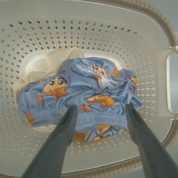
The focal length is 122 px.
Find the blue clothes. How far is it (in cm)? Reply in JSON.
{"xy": [90, 94], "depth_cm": 17.0}
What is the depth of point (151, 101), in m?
0.210
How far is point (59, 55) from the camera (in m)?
0.212
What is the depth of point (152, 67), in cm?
20.7
